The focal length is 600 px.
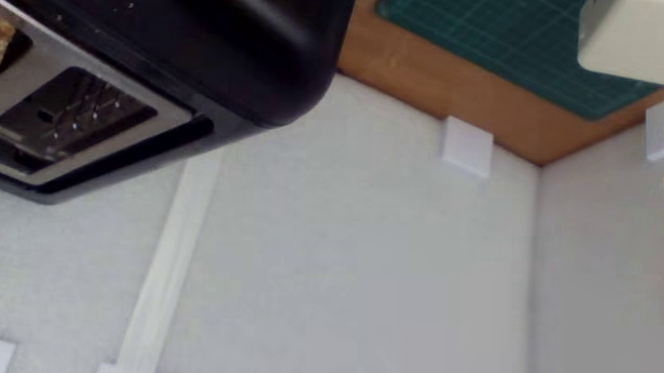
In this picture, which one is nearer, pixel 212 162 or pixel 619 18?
pixel 619 18

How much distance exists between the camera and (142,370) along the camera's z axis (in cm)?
57.2

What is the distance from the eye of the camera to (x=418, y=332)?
0.711 m

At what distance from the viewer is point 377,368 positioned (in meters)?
0.678

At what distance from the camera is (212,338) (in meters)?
0.611

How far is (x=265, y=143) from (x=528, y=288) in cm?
39.1

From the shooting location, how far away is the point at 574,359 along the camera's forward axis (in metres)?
0.706

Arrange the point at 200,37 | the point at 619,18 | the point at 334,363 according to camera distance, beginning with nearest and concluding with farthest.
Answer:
1. the point at 200,37
2. the point at 619,18
3. the point at 334,363

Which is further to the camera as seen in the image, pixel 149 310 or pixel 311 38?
pixel 149 310

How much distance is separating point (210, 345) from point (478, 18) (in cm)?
43.1

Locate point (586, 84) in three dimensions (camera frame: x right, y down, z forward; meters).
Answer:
(0.289, -0.116, 0.688)

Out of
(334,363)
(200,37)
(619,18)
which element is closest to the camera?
(200,37)

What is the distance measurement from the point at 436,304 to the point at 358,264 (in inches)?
4.39

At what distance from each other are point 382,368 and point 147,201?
0.310 m

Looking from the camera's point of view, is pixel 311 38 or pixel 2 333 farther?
pixel 2 333

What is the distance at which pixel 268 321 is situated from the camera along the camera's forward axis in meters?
0.639

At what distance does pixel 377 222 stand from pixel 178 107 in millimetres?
434

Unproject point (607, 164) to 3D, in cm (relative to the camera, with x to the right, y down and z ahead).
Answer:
(34.4, -2.8, 76.3)

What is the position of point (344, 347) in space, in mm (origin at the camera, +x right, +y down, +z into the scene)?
(13, 174, 667)

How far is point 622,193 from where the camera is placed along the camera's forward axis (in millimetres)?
725

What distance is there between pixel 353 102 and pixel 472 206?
0.208 metres

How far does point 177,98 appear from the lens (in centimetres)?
32.2

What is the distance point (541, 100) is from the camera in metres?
0.736
